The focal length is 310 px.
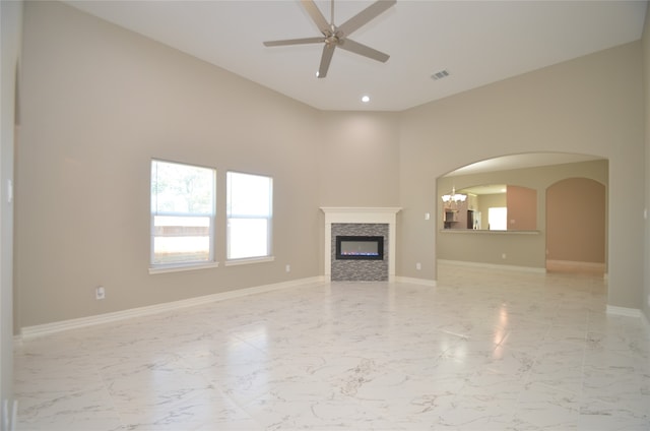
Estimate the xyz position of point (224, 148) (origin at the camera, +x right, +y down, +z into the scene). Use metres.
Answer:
(-1.61, -1.07, 5.06)

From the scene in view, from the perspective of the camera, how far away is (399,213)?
6773 millimetres

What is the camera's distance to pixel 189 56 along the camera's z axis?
462 cm

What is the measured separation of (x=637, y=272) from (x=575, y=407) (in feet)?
10.8

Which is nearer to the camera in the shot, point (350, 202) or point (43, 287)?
point (43, 287)

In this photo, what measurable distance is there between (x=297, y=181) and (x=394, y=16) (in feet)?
11.0

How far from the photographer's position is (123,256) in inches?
154

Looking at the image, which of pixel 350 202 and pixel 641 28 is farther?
pixel 350 202

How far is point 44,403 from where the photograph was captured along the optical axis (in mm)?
2088

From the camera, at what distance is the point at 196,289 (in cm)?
467

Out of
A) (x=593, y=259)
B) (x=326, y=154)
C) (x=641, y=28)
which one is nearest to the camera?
(x=641, y=28)

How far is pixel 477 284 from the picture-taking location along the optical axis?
6551 mm

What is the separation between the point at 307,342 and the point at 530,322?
112 inches

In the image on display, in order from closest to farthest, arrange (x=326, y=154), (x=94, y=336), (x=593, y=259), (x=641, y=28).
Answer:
(x=94, y=336) → (x=641, y=28) → (x=326, y=154) → (x=593, y=259)

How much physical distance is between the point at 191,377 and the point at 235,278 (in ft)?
9.18

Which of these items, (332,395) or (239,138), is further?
(239,138)

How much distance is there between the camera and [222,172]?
5.04 metres

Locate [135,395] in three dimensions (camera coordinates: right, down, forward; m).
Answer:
(-1.32, 1.25, 2.18)

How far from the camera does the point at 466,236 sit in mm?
9484

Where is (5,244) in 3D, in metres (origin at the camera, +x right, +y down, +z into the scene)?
(-1.58, 0.14, 1.56)

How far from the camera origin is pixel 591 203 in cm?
937

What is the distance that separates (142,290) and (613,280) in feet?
20.9

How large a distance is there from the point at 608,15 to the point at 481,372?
4310 mm
